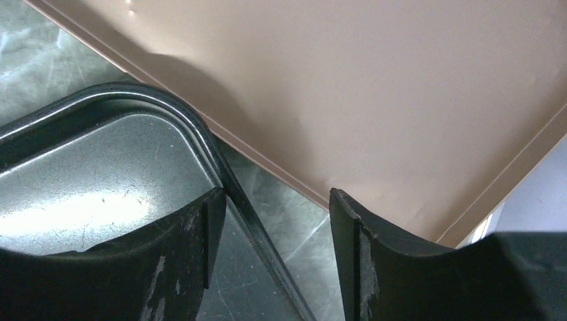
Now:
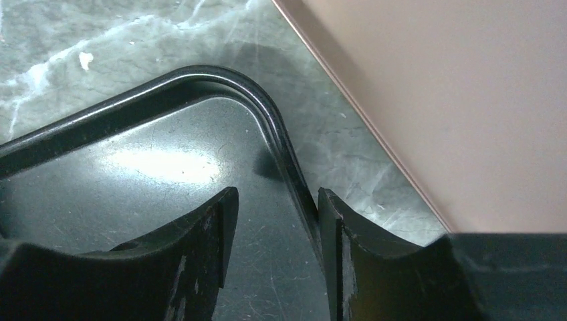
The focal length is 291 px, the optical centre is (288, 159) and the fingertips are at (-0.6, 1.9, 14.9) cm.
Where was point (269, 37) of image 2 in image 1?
[96, 72]
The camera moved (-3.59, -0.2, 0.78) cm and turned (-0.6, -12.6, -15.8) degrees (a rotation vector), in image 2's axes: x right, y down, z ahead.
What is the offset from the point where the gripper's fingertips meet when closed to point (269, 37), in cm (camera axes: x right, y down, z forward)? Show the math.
Match in image 1: (96, 72)
Lens distortion: small
Without the rotation = (96, 72) rotated by (0.6, 12.6, 15.8) degrees = (203, 41)
Shift in x = 203 − 269 = -66 px
Pixels from centre = 203 − 288 = -85 px
Depth = (focal length × move right − pixels from centre × move ahead) ÷ shift = (291 × (-3.59) − (-85) × 0.78) ÷ (-66) = (-1044.69 − (-66.3)) ÷ (-66) = -978.39 ÷ (-66) = 14.8 cm
Right of the camera = (x − centre x) × depth ÷ focal length = (269 − 288) × 14.8 ÷ 291 = -1.0 cm
Down from the camera = (y − centre y) × depth ÷ focal length = (37 − 159) × 14.8 ÷ 291 = -6.2 cm
Offset = (right, down, depth) − fingertips = (-1.0, -6.2, 14.8) − (-0.6, 1.9, 14.9) = (-0.4, -8.1, -0.1) cm
Between the fingers? no
